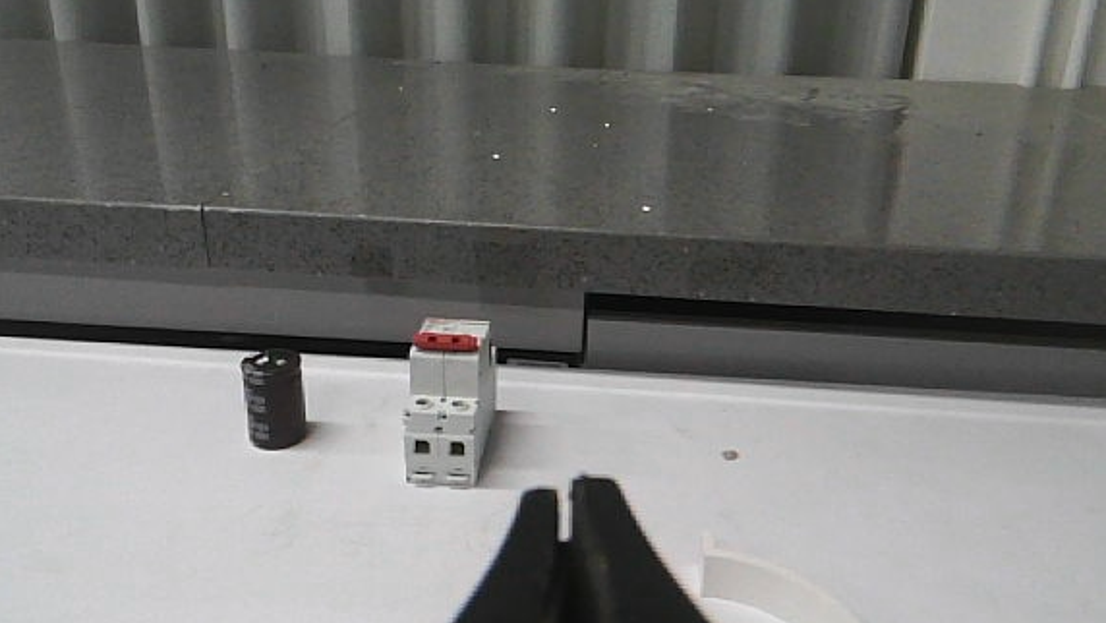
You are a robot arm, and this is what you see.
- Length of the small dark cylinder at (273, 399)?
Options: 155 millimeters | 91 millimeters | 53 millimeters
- 53 millimeters
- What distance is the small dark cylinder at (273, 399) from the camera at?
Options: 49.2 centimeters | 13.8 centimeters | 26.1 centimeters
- 49.2 centimeters
